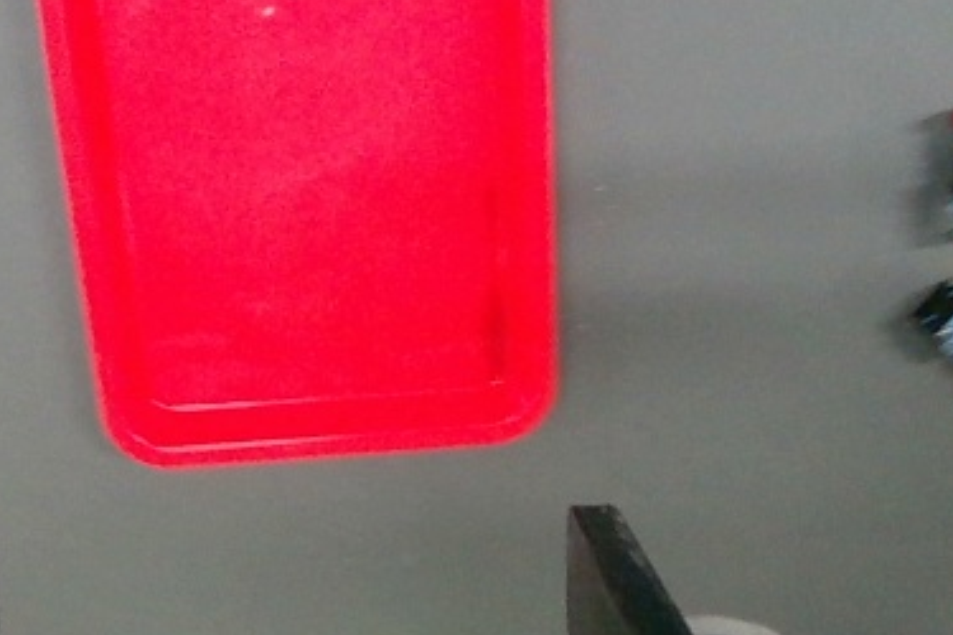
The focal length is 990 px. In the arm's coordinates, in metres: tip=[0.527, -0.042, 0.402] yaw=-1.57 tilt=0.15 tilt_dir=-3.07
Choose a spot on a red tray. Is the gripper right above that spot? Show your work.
Red tray: pixel (285, 163)
Spot straight below the gripper: (319, 140)
Gap right in the picture ≈ -0.019 m
Gap up in the picture ≈ -0.013 m
Picture right, in the arm's axes = (cos(yaw), sin(yaw)) = (cos(-1.57), sin(-1.57)) = (0.001, -1.000)
Picture up, in the arm's axes = (-sin(yaw), cos(yaw)) = (1.000, 0.001)
Move = gap right × picture right + gap up × picture up = -0.019 × (0.001, -1.000) + (-0.013) × (1.000, 0.001) = (-0.013, 0.019) m
New position = tip + move = (0.527, -0.042) + (-0.013, 0.019) = (0.514, -0.023) m
Length of the move = √((-0.013)² + 0.019²) = 0.023 m
Lined up (within 0.02 m)? 0.023 ≥ 0.02, so no
